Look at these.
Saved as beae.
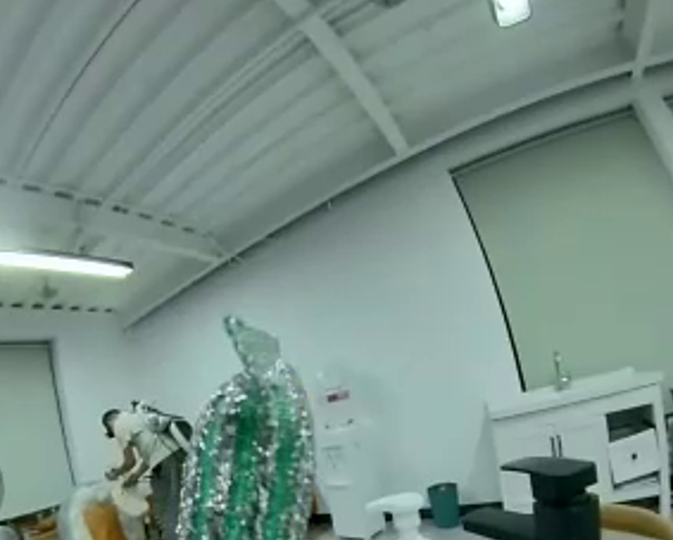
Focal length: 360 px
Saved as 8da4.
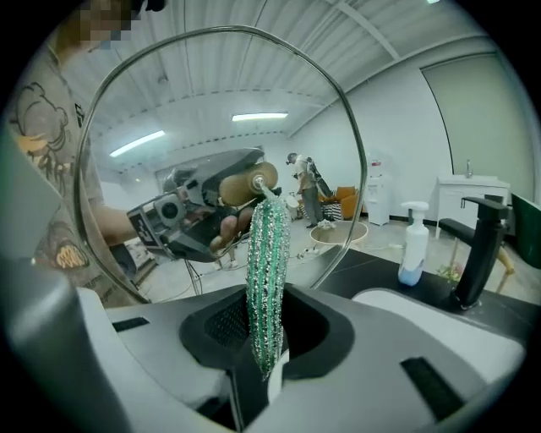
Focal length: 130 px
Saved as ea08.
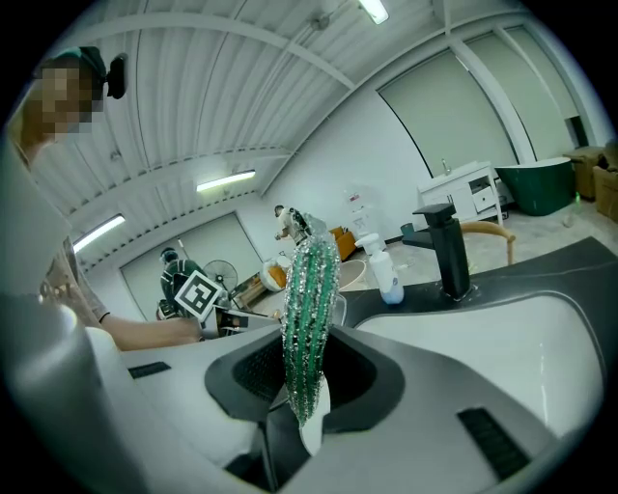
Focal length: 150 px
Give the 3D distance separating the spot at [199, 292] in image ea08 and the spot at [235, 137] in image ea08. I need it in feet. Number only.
9.0
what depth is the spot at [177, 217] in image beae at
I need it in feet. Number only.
10.1
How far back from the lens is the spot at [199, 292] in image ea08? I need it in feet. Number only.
0.7
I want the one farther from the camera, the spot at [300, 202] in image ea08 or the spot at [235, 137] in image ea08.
spot at [300, 202] in image ea08
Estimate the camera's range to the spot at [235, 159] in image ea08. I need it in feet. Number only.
7.2
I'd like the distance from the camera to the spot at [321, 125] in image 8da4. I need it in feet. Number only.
9.1
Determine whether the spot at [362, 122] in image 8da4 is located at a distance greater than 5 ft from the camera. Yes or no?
yes
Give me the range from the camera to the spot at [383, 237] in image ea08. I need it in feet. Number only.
8.8
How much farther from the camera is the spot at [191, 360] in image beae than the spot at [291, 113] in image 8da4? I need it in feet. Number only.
3.2
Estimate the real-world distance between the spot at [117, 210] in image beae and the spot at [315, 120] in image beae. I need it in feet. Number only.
5.4
